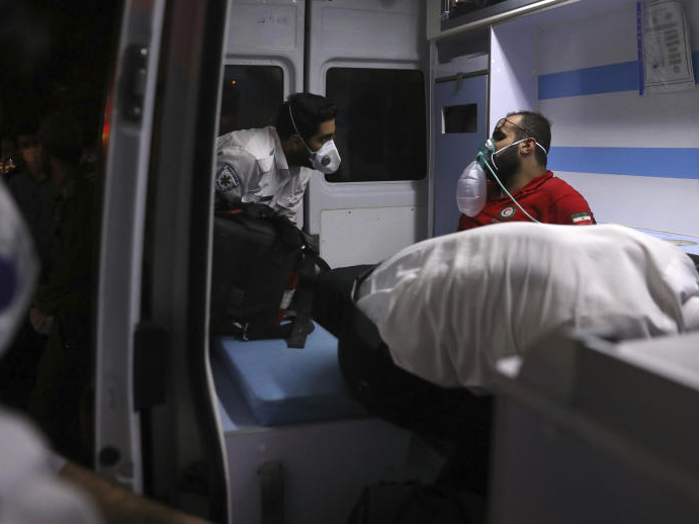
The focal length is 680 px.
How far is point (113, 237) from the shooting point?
117cm

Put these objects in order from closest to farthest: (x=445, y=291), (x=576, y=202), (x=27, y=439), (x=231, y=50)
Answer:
(x=27, y=439)
(x=445, y=291)
(x=576, y=202)
(x=231, y=50)

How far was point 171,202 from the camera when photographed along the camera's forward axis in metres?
1.28

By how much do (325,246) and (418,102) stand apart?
1279mm

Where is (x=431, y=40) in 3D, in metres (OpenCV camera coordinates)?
(0.59, -1.59, 4.98)

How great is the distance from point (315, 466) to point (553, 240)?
3.30 ft

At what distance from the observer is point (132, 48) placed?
1.12m

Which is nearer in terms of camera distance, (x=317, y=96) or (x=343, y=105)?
(x=317, y=96)

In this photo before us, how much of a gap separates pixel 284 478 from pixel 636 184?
2.98 meters

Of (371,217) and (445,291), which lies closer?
(445,291)

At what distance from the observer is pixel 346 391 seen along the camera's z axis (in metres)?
2.05

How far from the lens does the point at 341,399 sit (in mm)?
2038

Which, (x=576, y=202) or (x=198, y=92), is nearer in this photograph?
(x=198, y=92)

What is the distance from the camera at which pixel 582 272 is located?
4.69 feet

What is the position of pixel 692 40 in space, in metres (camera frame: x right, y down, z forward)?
(1.77, -1.14, 3.66)

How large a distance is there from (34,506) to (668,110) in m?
4.03

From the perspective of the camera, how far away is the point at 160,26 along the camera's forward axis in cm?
114

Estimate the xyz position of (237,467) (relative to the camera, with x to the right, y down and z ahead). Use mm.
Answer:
(-328, 600, 1964)

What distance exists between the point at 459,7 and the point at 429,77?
2.04ft

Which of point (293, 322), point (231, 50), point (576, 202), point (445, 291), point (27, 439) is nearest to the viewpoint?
point (27, 439)

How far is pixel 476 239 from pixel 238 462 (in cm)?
96

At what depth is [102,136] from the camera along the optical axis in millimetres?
1177

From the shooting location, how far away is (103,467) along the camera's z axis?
126 centimetres
